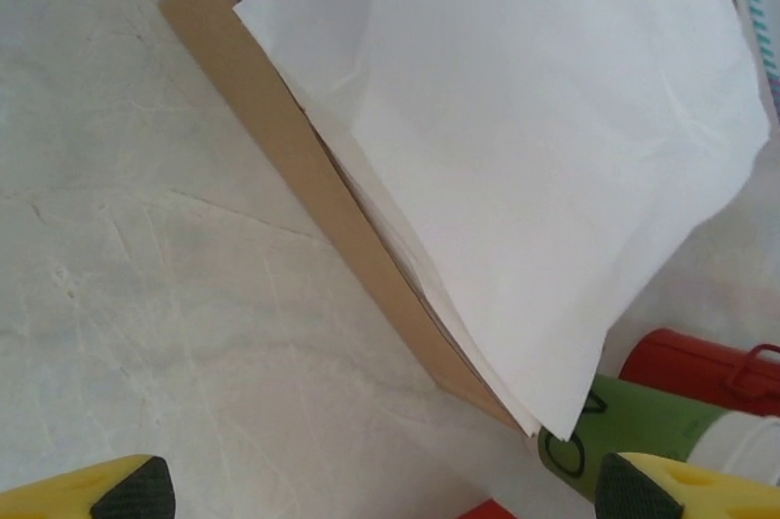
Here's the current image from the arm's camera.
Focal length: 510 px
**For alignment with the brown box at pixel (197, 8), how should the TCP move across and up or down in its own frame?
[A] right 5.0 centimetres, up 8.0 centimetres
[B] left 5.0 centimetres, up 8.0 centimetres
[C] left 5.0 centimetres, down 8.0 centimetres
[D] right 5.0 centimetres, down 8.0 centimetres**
[B] left 5.0 centimetres, up 8.0 centimetres

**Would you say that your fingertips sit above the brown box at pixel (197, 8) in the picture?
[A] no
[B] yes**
[A] no

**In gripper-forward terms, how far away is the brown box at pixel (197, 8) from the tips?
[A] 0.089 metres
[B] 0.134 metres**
[A] 0.089 metres

